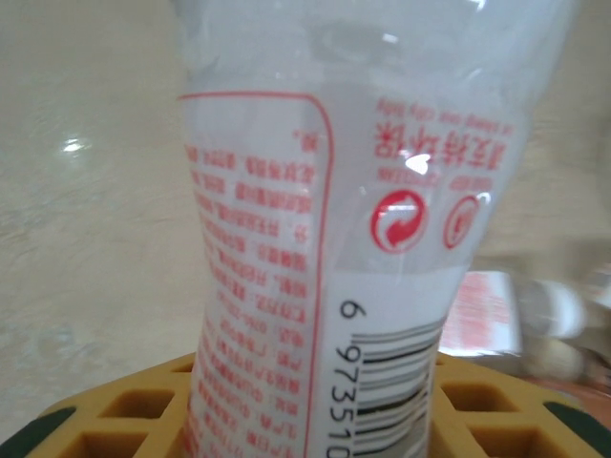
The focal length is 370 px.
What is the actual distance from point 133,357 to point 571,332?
30.8 centimetres

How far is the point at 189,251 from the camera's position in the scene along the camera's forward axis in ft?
0.94

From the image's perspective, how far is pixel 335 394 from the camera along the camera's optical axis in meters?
0.05

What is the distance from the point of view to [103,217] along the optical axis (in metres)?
0.29

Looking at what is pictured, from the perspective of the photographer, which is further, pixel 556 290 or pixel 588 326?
pixel 588 326

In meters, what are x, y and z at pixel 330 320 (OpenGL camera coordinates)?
(0.004, -0.014, -0.055)

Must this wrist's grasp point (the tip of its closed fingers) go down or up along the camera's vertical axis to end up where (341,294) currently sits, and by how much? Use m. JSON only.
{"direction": "up", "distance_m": 0.024}

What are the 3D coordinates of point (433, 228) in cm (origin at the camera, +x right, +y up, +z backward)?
(2.1, 0.0, -5.9)

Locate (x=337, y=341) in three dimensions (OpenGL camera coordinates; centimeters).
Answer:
(0.5, -1.7, -5.5)

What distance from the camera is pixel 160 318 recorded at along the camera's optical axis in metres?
0.28

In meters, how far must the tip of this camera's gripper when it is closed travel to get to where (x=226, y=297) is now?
0.04

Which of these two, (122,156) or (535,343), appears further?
(122,156)

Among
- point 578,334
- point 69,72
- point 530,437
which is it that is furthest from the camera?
point 69,72

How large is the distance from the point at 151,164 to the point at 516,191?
0.30m

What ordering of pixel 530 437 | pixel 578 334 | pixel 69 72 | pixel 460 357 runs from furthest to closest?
pixel 69 72 → pixel 578 334 → pixel 460 357 → pixel 530 437

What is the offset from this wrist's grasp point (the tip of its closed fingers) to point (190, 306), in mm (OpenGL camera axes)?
(-84, -26, -184)

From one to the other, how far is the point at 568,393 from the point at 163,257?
0.28 m

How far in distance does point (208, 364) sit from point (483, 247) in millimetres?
285

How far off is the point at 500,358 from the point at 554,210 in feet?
0.47

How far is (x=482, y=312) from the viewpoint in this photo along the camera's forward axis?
0.24 m

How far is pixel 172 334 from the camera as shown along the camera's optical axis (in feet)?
0.90

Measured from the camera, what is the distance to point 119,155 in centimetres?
30.0

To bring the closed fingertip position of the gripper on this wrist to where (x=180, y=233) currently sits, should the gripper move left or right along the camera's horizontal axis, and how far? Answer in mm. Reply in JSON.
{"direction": "left", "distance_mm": 95}

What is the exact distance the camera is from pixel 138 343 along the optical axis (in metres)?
0.27

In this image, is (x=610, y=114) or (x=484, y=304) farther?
(x=610, y=114)

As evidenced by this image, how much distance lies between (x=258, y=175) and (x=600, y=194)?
0.36 metres

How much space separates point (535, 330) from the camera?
9.83 inches
